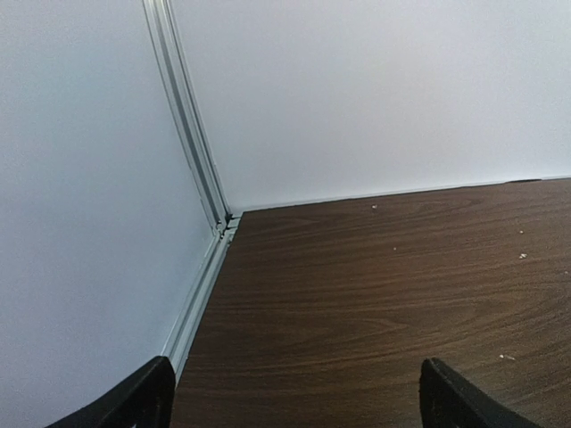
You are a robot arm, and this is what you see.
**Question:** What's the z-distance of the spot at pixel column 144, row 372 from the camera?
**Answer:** I'd say 0.077m.

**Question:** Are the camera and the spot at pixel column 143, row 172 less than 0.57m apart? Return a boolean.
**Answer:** True

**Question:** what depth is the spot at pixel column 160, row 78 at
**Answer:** 0.357m or so.

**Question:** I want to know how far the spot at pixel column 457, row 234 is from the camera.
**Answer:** 0.328m, roughly.

